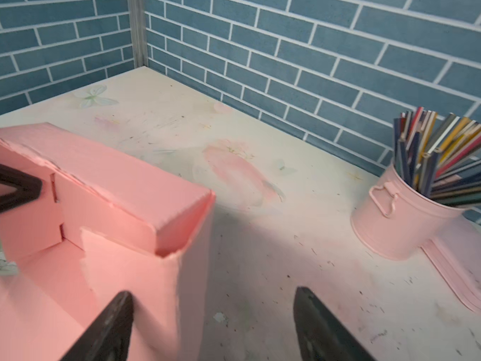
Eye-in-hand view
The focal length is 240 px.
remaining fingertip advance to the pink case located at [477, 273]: 0.159 meters
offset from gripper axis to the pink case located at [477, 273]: 0.363 meters to the right and 0.177 meters down
